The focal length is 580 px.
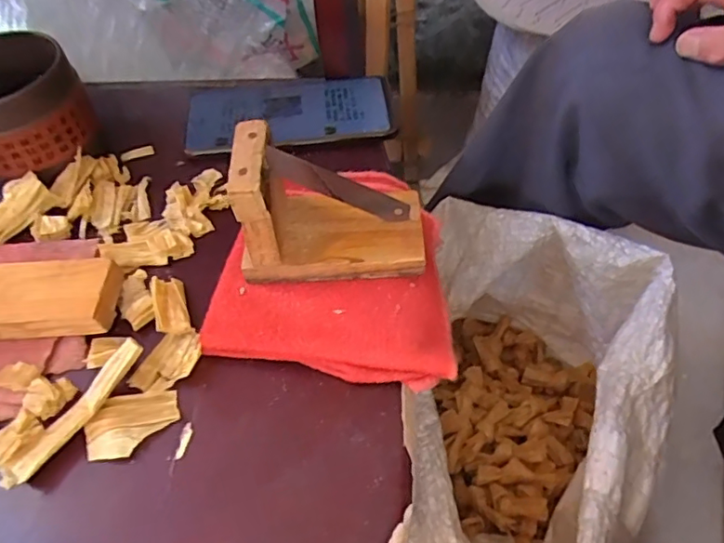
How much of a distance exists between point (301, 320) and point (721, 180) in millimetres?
331

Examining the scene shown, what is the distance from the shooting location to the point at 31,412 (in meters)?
0.315

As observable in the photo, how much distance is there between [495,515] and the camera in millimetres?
534

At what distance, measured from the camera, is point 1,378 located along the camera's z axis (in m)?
0.322

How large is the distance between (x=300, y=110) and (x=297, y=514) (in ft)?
1.019

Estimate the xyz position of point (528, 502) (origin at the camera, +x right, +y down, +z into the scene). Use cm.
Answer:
(15.6, 21.7, 54.2)

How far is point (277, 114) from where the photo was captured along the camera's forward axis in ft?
1.515

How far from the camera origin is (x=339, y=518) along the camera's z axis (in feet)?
0.917

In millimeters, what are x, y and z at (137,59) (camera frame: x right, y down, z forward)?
(-245, -231, 633)

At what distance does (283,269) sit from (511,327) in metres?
0.423

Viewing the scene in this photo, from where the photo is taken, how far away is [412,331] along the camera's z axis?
0.339m

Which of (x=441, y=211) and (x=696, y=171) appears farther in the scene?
(x=441, y=211)

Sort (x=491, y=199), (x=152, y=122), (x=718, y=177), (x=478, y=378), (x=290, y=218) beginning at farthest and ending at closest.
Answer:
(x=478, y=378) > (x=491, y=199) > (x=152, y=122) > (x=718, y=177) > (x=290, y=218)

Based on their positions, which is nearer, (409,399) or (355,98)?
(409,399)

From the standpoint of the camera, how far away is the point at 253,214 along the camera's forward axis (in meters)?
0.315

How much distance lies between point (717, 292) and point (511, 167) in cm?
49.0

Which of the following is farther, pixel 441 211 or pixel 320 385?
pixel 441 211

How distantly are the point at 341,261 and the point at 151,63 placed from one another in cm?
42.6

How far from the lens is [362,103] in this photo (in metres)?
0.464

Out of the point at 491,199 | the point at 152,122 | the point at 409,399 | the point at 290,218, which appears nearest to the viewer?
the point at 409,399

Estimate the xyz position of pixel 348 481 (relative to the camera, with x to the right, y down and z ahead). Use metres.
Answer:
(-0.007, 0.105, 0.291)

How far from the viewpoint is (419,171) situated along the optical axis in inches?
39.64

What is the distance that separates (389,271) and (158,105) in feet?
0.955
